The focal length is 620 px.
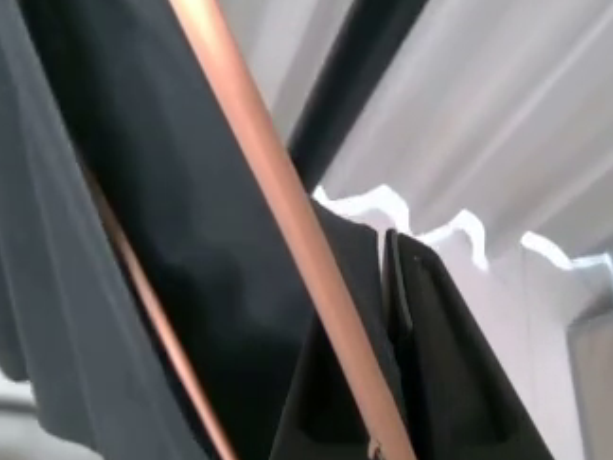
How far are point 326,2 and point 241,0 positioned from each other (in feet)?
0.424

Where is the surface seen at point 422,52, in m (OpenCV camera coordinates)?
(0.190, -0.289, 1.010)

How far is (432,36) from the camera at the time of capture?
98.2 centimetres

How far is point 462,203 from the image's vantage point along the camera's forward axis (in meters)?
1.397

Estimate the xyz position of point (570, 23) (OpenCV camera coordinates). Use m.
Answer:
(0.410, -0.320, 0.952)

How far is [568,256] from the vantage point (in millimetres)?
1518

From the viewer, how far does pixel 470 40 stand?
990 millimetres

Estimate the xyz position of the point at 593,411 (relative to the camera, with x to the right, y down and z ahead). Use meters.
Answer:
(0.636, 0.403, 1.309)

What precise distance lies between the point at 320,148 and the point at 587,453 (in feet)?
4.225

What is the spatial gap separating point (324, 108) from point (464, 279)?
3.998 feet

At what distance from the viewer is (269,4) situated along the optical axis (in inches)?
37.25

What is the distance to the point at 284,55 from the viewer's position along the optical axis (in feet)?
3.383

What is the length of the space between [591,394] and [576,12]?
2.745 feet

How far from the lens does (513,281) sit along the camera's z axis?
4.735 feet

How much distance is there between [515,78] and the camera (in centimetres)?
106.5

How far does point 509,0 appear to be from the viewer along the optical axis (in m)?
0.917
